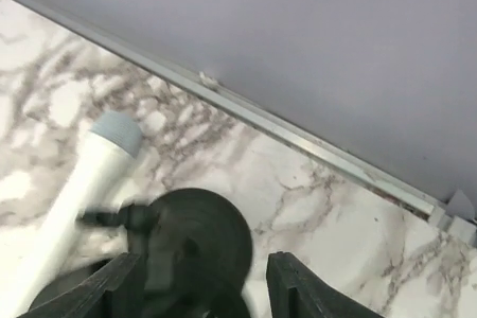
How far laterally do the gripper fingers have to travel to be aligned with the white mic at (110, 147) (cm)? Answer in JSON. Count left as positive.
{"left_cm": 9.0}
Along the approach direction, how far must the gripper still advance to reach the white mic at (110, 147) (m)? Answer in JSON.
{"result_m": 0.194}
